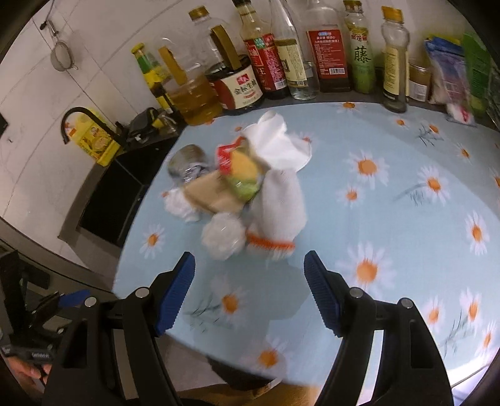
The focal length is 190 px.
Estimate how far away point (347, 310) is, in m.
0.07
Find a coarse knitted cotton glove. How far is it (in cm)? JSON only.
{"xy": [277, 209], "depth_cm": 17.4}
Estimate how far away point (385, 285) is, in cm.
14.3
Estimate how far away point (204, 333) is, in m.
0.18
